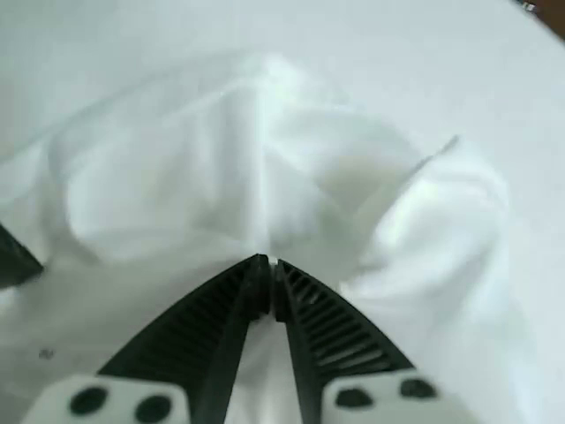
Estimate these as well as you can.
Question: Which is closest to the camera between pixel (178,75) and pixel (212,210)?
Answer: Pixel (212,210)

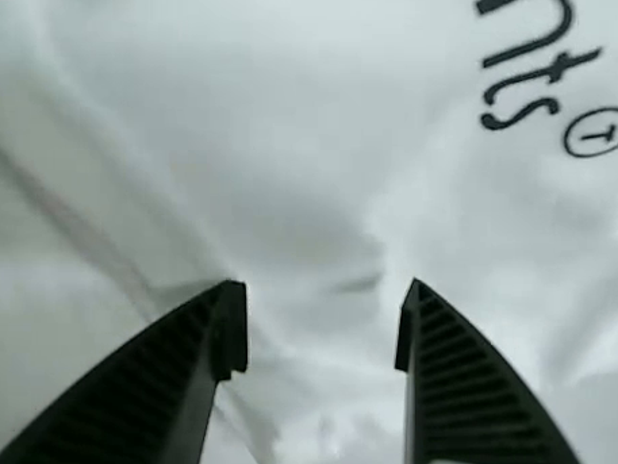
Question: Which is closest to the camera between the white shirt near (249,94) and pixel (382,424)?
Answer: The white shirt near (249,94)

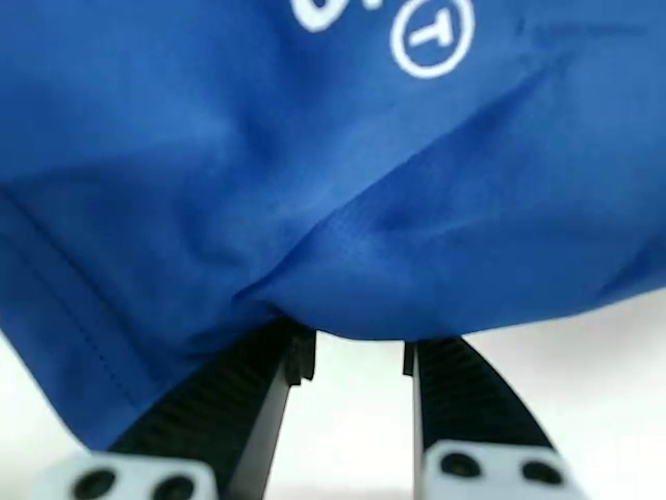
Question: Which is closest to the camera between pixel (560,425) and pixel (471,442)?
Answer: Pixel (471,442)

